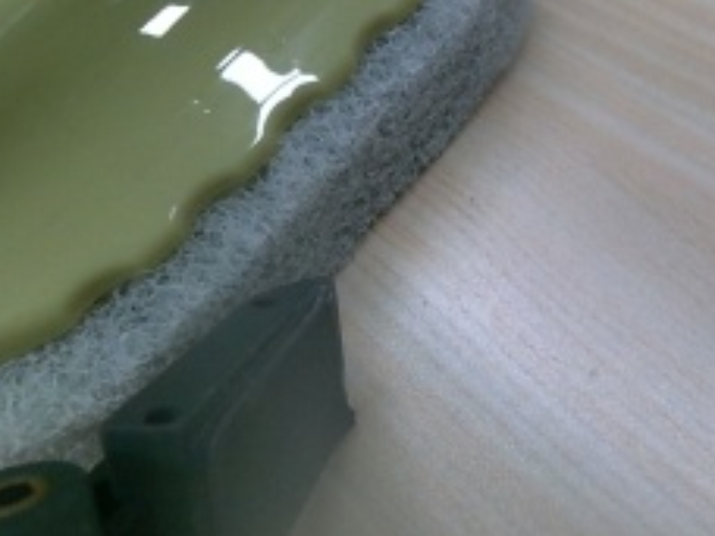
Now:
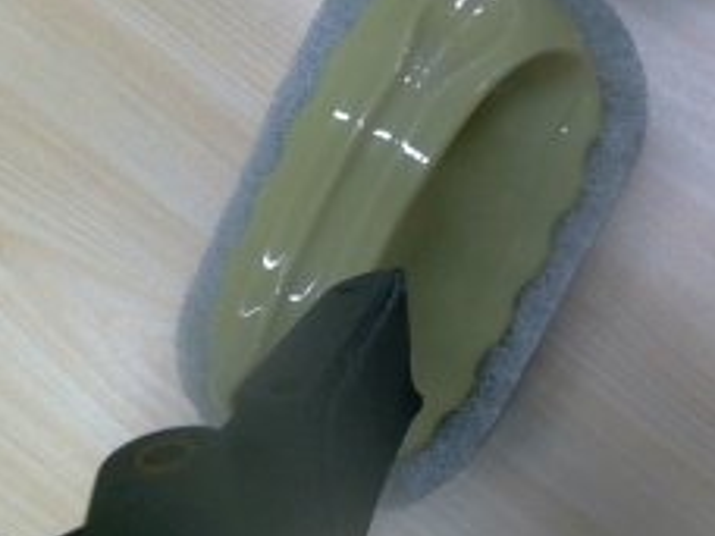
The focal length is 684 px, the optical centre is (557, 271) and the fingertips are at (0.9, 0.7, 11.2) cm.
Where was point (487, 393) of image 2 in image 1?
[195, 261]
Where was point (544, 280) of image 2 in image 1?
[331, 105]
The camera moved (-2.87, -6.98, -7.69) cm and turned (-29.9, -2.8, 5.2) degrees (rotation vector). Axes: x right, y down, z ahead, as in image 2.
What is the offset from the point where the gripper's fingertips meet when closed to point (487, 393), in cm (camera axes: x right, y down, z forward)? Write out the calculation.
Same point in image 1: (195, 261)
Lens distortion: small
Without the rotation = (195, 261) rotated by (29.9, 2.8, -5.2) degrees = (172, -90)
Disparity in y = -90 - 393 = -483 px
Pixels from centre = -90 - 271 = -361 px
Depth = (focal length × move down - pixels from centre × move ahead) / disparity = (684 × (-6.98) - (-361) × (-7.69)) / (-483) = (-4774.32 - 2776.09) / (-483) = -7550.41 / (-483) = 15.6 cm
Right of the camera = (x - centre x) × depth / focal length = (487 - 557) × 15.6 / 684 = -1.6 cm
Down from the camera = (y - centre y) × depth / focal length = (393 - 271) × 15.6 / 684 = 2.8 cm
Offset = (right, down, depth) - fingertips = (-1.6, 2.8, 15.6) - (0.9, 0.7, 11.2) = (-2.5, 2.1, 4.4) cm
Between the fingers? no
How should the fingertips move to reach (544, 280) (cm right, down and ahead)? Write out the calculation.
Same point in image 1: (331, 105)
Lens distortion: small
Without the rotation = (331, 105) rotated by (29.9, 2.8, -5.2) degrees = (264, -338)
Disparity in y = -338 - 280 = -618 px
Pixels from centre = -338 - 271 = -609 px
Depth = (focal length × move down - pixels from centre × move ahead) / disparity = (684 × (-6.98) - (-609) × (-7.69)) / (-618) = (-4774.32 - 4683.21) / (-618) = -9457.53 / (-618) = 15.3 cm
Right of the camera = (x - centre x) × depth / focal length = (544 - 557) × 15.3 / 684 = -0.3 cm
Down from the camera = (y - centre y) × depth / focal length = (280 - 271) × 15.3 / 684 = 0.2 cm
Offset = (right, down, depth) - fingertips = (-0.3, 0.2, 15.3) - (0.9, 0.7, 11.2) = (-1.2, -0.5, 4.1) cm
Between the fingers? no
